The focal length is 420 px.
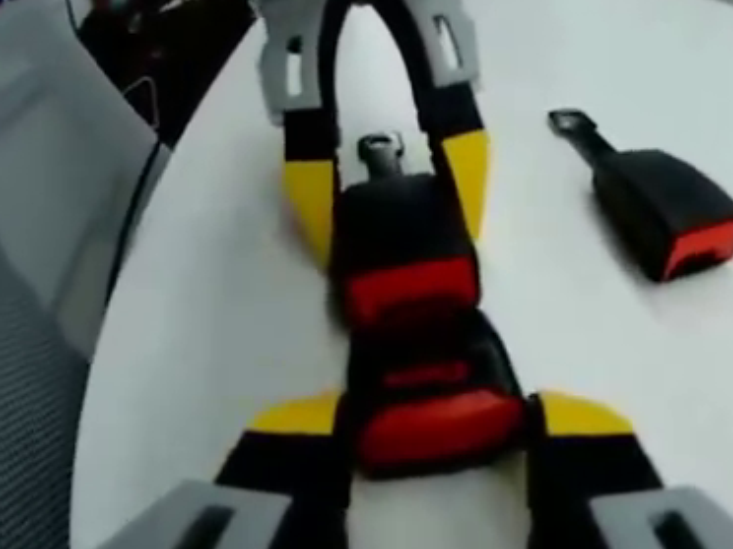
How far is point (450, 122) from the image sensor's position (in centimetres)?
16.1

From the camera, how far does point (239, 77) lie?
1.413 feet

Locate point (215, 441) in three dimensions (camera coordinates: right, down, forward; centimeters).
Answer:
(-5.6, 6.1, 13.5)

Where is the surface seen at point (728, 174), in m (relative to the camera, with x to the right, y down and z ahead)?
(0.218, -0.054, 0.175)

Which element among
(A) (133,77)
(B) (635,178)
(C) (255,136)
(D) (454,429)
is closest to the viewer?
(D) (454,429)

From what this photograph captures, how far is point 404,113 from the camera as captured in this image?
0.931 feet

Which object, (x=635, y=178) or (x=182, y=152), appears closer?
(x=635, y=178)

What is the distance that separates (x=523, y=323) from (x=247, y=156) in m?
0.219

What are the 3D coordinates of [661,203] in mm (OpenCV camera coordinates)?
(116, -25, 133)

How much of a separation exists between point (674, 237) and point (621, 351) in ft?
0.156

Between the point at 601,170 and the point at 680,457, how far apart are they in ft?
0.443

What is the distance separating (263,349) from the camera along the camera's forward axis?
0.530ft

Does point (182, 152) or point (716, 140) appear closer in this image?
point (716, 140)

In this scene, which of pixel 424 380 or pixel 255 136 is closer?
pixel 424 380

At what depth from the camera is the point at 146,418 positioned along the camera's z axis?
145 millimetres

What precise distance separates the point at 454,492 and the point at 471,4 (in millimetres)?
686

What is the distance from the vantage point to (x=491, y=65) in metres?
0.334

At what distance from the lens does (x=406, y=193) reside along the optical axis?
0.168 meters

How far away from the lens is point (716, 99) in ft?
0.789

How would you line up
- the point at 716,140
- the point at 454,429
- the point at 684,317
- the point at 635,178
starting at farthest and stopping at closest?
the point at 716,140 → the point at 635,178 → the point at 684,317 → the point at 454,429

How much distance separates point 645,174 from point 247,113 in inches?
12.48

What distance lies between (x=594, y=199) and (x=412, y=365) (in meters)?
0.135

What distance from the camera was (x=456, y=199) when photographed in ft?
0.555
